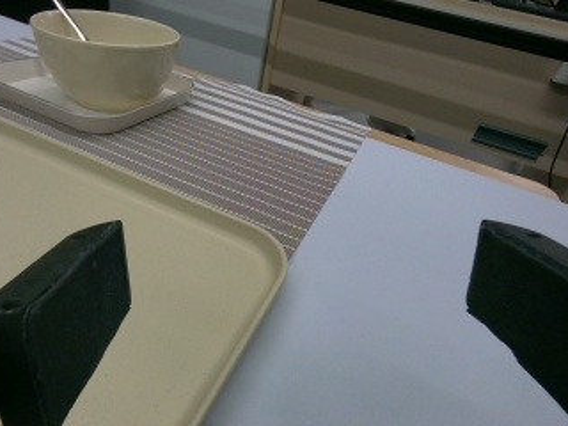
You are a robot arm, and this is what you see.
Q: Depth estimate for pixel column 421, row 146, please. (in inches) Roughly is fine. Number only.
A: 19
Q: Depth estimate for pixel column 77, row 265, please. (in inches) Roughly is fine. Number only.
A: 3
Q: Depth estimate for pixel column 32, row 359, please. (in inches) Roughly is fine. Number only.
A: 2
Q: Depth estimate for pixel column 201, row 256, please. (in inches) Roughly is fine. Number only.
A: 8
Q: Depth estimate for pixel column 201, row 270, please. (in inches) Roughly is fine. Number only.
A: 8
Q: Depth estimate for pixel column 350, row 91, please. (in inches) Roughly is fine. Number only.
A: 56
